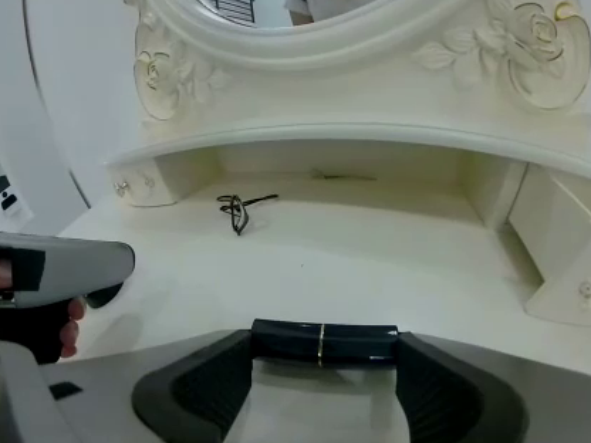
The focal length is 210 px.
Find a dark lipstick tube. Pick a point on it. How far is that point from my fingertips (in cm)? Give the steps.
Where the fingertips would meet: pixel (309, 330), depth: about 10.7 cm
Dark lipstick tube: pixel (297, 341), depth: about 8.8 cm
Ahead = object depth - fingertip depth = 8.8 - 10.7 = -1.9 cm
Right of the fingertips: about -0.4 cm
Down from the fingertips: about -0.3 cm
Distance = sqrt(ahead^2 + right^2 + down^2) = sqrt((-1.9)^2 + (-0.4)^2 + (-0.3)^2) = 2.0 cm
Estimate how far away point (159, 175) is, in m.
0.24
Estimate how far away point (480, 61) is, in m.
0.16
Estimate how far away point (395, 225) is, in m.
0.19
